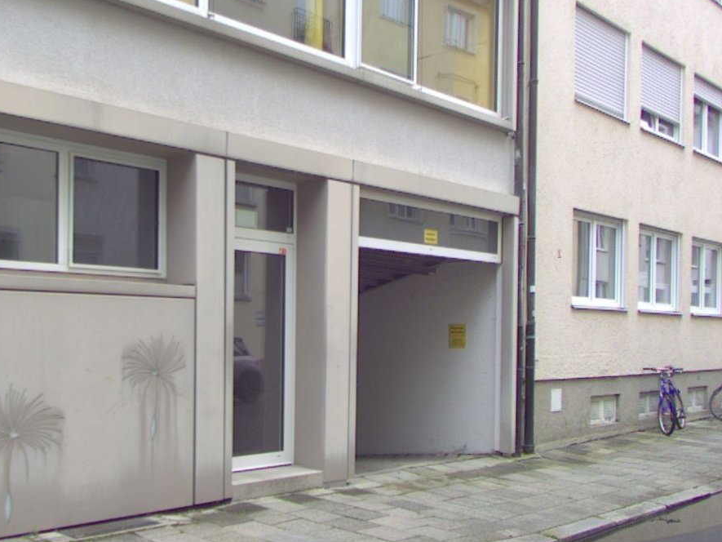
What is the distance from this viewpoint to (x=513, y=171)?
10794 mm

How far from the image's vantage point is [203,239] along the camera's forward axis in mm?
6617

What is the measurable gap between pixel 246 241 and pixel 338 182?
106 centimetres

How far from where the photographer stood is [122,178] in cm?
723

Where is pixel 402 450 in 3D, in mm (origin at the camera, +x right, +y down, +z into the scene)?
(560, 2401, 11434)

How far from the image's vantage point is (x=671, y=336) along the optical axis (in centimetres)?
1460

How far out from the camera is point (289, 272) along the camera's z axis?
8.02 meters

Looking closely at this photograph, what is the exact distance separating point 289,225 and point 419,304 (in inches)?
151

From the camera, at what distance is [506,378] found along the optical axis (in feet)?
34.4

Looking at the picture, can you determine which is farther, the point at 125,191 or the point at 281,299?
the point at 281,299

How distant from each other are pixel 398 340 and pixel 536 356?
184 centimetres

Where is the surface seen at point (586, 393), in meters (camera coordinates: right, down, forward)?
(3.10, 1.68, 12.25)

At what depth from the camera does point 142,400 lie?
606 cm

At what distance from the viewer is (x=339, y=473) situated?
25.7 feet

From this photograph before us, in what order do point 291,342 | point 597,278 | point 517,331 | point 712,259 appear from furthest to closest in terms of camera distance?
point 712,259, point 597,278, point 517,331, point 291,342

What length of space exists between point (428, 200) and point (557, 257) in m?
2.93

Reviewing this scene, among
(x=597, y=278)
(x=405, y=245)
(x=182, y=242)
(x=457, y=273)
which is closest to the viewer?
(x=182, y=242)

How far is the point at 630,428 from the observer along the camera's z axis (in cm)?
1333

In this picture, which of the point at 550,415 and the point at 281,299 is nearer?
the point at 281,299

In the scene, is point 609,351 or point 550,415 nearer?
point 550,415

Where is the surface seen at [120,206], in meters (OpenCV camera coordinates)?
(-2.21, -0.60, 7.33)

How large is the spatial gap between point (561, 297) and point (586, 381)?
1.39 meters

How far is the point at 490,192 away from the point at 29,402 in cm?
631
